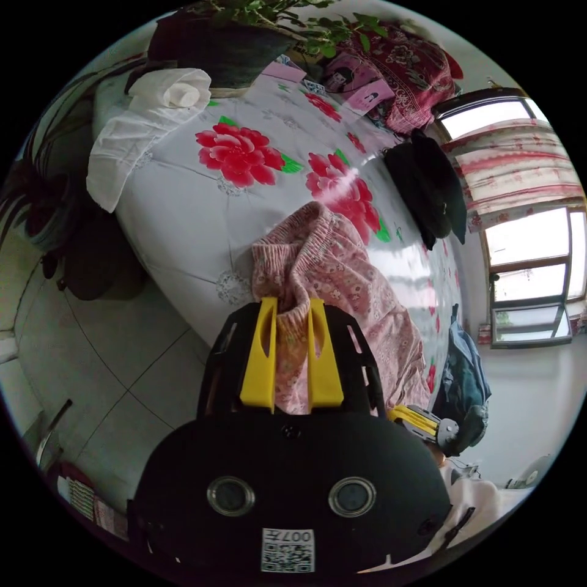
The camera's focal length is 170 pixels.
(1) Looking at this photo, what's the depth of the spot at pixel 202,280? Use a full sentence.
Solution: In this image, the depth of the spot at pixel 202,280 is roughly 0.151 m.
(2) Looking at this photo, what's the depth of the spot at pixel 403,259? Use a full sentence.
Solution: In this image, the depth of the spot at pixel 403,259 is roughly 0.419 m.
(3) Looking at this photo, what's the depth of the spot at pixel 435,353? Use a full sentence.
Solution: In this image, the depth of the spot at pixel 435,353 is roughly 0.595 m.
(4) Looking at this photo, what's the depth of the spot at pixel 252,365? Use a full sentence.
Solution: In this image, the depth of the spot at pixel 252,365 is roughly 0.073 m.
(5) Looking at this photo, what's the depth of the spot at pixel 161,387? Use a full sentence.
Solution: In this image, the depth of the spot at pixel 161,387 is roughly 0.691 m.
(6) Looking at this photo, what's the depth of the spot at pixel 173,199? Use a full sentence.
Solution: In this image, the depth of the spot at pixel 173,199 is roughly 0.132 m.
